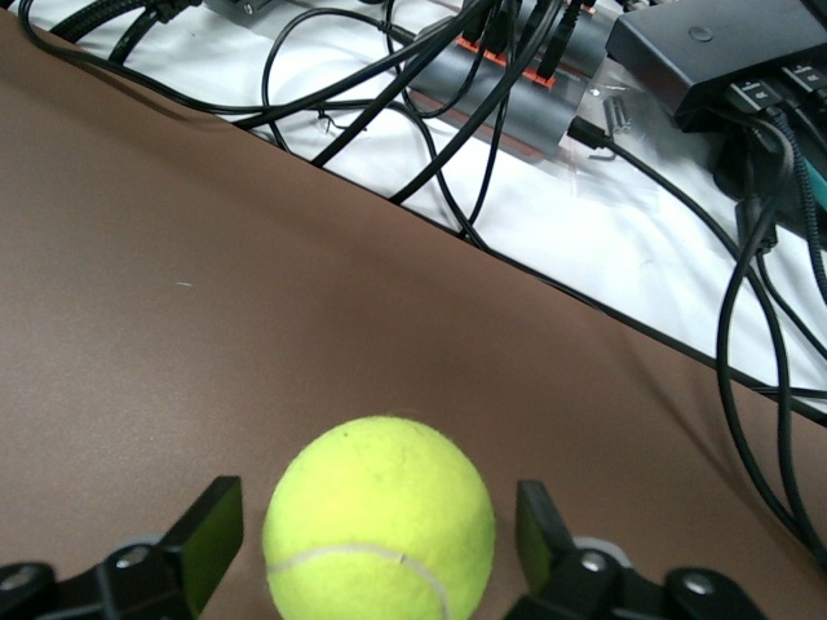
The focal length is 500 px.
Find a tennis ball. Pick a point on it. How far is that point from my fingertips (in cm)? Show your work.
Where the fingertips would meet: pixel (383, 493), depth ~ 16.4 cm
Tennis ball: pixel (380, 517), depth ~ 12.5 cm
Forward = object depth - fingertip depth = 12.5 - 16.4 = -3.9 cm
Right of the fingertips ~ 0.2 cm
Down from the fingertips ~ -0.8 cm
Distance = sqrt(forward**2 + right**2 + down**2) = sqrt((-3.9)**2 + 0.2**2 + (-0.8)**2) = 4.0 cm
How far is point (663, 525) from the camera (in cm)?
19.2
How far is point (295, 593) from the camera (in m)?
0.124
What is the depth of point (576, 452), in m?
0.200
